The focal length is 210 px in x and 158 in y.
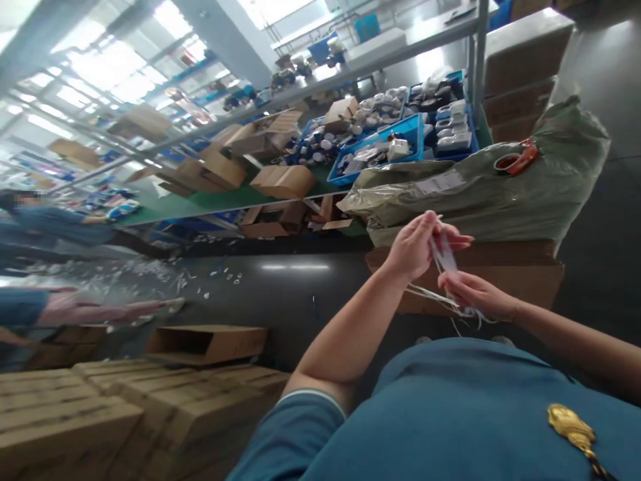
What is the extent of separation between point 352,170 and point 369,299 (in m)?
1.097

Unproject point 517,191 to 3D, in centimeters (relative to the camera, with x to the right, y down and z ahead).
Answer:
(72.4, -24.6, 62.2)

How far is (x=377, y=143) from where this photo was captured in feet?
3.649

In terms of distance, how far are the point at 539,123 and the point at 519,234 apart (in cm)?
54.6

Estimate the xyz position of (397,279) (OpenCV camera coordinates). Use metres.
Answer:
(0.111, 0.075, 0.282)

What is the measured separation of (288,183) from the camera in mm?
1373

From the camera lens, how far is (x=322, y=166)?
5.098 ft

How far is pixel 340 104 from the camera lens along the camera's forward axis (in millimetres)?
1544

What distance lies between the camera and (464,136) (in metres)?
0.848

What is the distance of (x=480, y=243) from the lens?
0.877m

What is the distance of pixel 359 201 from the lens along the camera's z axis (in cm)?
81.2

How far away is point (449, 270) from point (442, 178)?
70.5cm

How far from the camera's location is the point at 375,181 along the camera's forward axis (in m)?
1.022

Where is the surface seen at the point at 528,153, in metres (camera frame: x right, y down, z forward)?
(0.702, -0.404, 0.566)

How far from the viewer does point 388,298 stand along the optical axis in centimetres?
29.1

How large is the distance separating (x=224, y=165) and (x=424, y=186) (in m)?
1.862
